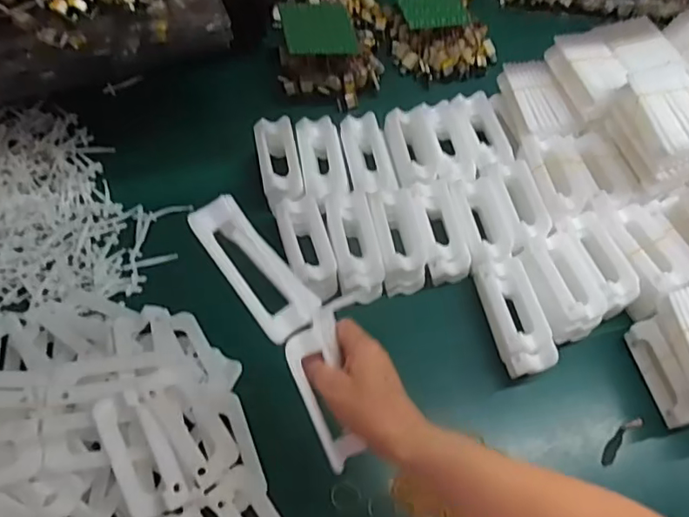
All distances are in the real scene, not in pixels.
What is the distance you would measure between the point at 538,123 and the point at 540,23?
375 millimetres

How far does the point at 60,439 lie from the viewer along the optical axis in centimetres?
52.1

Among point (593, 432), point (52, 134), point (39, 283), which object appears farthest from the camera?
point (52, 134)

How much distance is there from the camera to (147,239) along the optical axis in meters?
0.74

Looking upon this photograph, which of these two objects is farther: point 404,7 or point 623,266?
point 404,7

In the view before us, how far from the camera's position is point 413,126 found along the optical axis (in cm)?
78.5

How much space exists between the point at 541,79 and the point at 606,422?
460mm

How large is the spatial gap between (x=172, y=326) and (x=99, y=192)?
25.5 centimetres

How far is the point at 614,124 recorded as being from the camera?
0.70 m

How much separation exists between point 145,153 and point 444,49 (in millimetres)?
516

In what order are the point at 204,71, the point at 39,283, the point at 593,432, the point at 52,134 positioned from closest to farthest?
the point at 593,432
the point at 39,283
the point at 52,134
the point at 204,71

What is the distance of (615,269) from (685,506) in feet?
0.88

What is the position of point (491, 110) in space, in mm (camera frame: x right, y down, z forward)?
(212, -212, 792)

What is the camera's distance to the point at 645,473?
594mm

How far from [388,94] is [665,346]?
1.776 feet

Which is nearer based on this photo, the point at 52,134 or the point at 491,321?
the point at 491,321

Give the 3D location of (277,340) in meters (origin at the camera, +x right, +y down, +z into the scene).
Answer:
(-0.049, 0.062, 0.425)

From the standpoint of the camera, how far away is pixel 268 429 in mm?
607

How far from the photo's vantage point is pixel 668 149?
601 mm

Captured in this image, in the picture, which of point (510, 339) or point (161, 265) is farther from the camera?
point (161, 265)

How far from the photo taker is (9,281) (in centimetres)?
70.0

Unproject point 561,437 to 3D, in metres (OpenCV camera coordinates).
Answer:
(0.243, 0.199, 0.610)

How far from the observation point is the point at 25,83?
2.546ft
